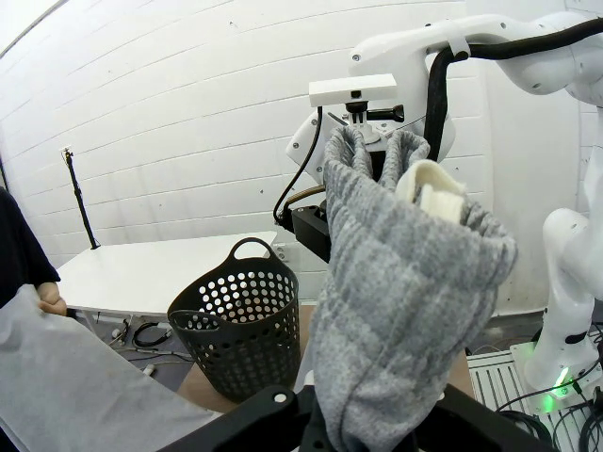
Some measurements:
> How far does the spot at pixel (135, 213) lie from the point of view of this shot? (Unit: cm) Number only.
200.4
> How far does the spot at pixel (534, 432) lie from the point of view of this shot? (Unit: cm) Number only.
49.1
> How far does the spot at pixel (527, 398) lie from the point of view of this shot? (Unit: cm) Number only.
58.1
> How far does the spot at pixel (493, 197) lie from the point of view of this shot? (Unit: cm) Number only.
155.7
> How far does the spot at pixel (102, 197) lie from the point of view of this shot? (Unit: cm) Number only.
202.0
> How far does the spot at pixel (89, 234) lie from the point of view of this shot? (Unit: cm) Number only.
157.3
